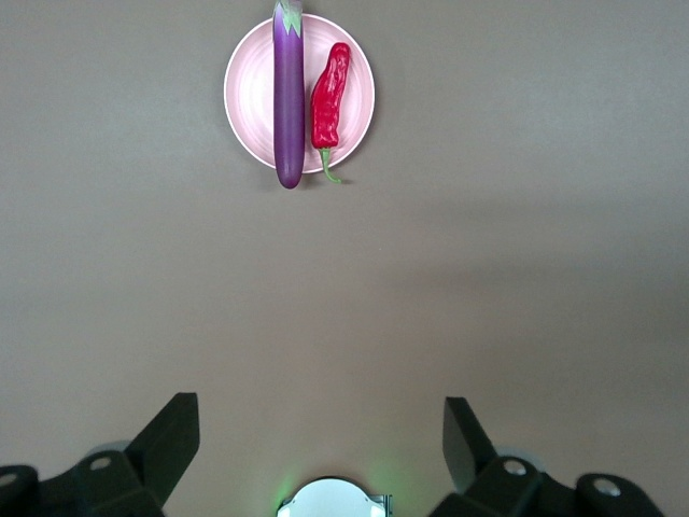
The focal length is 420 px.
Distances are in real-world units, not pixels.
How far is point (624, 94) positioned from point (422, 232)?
332mm

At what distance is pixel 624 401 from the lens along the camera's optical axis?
685 millimetres

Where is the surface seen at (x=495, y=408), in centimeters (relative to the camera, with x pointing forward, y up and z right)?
(68.8, -24.1, 24.5)

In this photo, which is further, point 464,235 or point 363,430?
point 363,430

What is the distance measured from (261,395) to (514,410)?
41.9 centimetres

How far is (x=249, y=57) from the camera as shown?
55.0 centimetres

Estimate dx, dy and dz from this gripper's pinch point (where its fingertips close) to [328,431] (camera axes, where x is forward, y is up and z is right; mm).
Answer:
(536, -221, -22)

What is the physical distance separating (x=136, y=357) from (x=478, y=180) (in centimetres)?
59.7

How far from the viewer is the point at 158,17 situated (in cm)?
54.7

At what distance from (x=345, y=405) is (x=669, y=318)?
532 mm

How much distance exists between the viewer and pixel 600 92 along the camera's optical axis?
568 millimetres

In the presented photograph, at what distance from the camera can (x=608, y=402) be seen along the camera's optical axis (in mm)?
686

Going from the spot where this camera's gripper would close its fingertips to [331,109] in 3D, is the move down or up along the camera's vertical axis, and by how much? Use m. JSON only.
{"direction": "up", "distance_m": 0.262}

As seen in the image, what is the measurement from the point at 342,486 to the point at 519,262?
1.554ft

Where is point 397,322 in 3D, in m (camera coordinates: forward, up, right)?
(0.652, -0.093, 0.078)

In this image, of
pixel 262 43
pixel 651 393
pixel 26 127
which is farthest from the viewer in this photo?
pixel 651 393

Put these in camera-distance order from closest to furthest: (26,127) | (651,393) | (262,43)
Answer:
(262,43) → (26,127) → (651,393)

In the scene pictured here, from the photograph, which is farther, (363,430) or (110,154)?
(363,430)

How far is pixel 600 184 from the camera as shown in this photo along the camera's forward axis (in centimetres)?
59.9

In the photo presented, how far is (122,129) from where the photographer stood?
0.582 metres

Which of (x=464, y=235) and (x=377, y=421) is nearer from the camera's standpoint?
(x=464, y=235)

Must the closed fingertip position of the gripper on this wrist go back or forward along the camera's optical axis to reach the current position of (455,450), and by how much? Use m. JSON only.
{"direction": "back", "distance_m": 0.032}

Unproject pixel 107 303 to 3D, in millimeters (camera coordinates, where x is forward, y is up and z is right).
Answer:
(645, -62, -375)

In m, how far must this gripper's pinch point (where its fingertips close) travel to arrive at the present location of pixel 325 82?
0.474

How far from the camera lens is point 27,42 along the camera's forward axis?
55.5 centimetres

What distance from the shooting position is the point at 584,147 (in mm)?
587

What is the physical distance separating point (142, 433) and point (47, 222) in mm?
638
